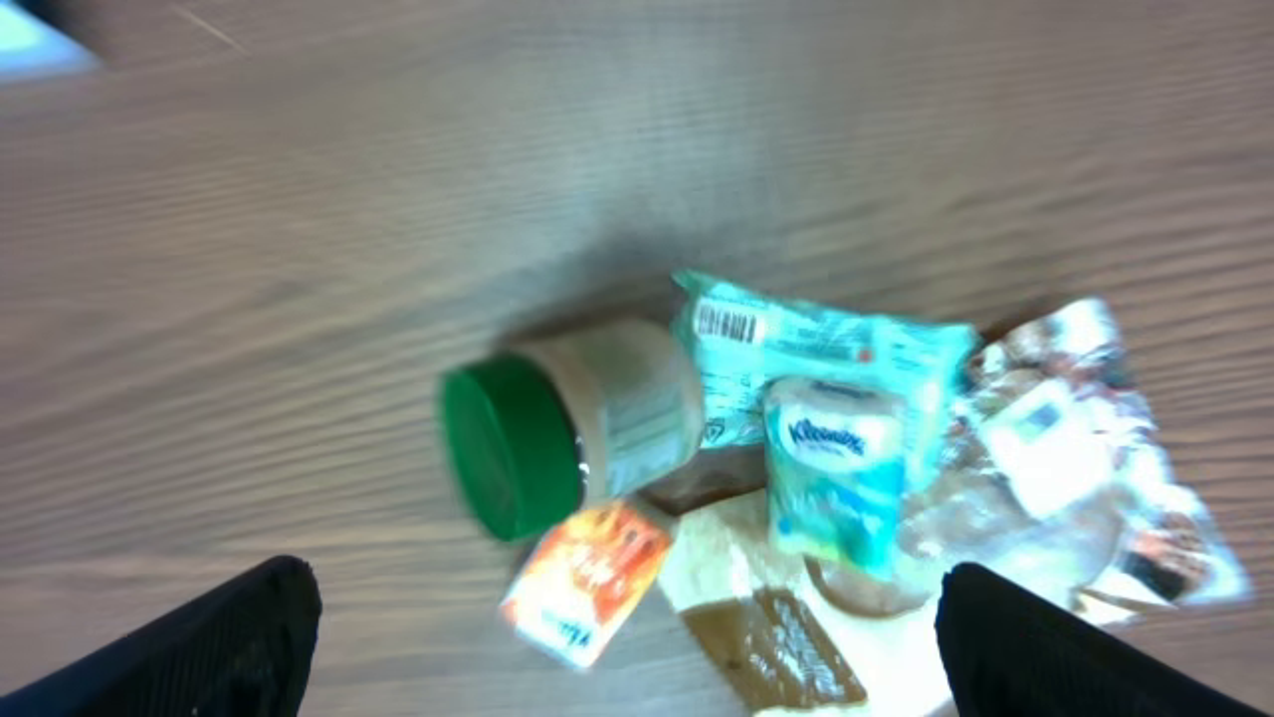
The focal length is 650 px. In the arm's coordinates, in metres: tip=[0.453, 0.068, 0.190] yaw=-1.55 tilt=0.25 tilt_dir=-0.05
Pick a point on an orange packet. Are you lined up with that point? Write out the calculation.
Orange packet: pixel (590, 570)
Spot straight below the gripper: (627, 392)
Offset right in the image ≈ -0.017 m
Offset up in the image ≈ -0.090 m
Image right, in the arm's axes = (cos(yaw), sin(yaw)) = (cos(-1.55), sin(-1.55)) = (0.021, -1.000)
Image up, in the arm's axes = (-sin(yaw), cos(yaw)) = (1.000, 0.021)
Move = offset right × image right + offset up × image up = -0.017 × (0.021, -1.000) + (-0.090) × (1.000, 0.021) = (-0.090, 0.015) m
New position = tip + move = (0.453, 0.068) + (-0.090, 0.015) = (0.363, 0.083) m
Length of the move = √((-0.090)² + 0.015²) = 0.091 m
Lined up (within 0.02 m)? 0.091 ≥ 0.02, so no
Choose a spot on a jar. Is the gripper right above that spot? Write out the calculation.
Jar: pixel (572, 411)
Spot straight below the gripper: (627, 392)
Offset right in the image ≈ -0.018 m
Offset up in the image ≈ -0.004 m
Image right, in the arm's axes = (cos(yaw), sin(yaw)) = (cos(-1.55), sin(-1.55)) = (0.021, -1.000)
Image up, in the arm's axes = (-sin(yaw), cos(yaw)) = (1.000, 0.021)
Move = offset right × image right + offset up × image up = -0.018 × (0.021, -1.000) + (-0.004) × (1.000, 0.021) = (-0.004, 0.018) m
New position = tip + move = (0.453, 0.068) + (-0.004, 0.018) = (0.449, 0.086) m
Length of the move = √((-0.004)² + 0.018²) = 0.018 m
Lined up (within 0.02 m)? 0.018 < 0.02, so yes
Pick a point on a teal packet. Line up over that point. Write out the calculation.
Teal packet: pixel (833, 421)
Spot straight below the gripper: (627, 392)
Offset right in the image ≈ 0.072 m
Offset up in the image ≈ -0.011 m
Image right, in the arm's axes = (cos(yaw), sin(yaw)) = (cos(-1.55), sin(-1.55)) = (0.021, -1.000)
Image up, in the arm's axes = (-sin(yaw), cos(yaw)) = (1.000, 0.021)
Move = offset right × image right + offset up × image up = 0.072 × (0.021, -1.000) + (-0.011) × (1.000, 0.021) = (-0.009, -0.072) m
New position = tip + move = (0.453, 0.068) + (-0.009, -0.072) = (0.444, -0.004) m
Length of the move = √((-0.009)² + (-0.072)²) = 0.073 m
Lined up before moving (within 0.02 m)? 0.073 ≥ 0.02, so no
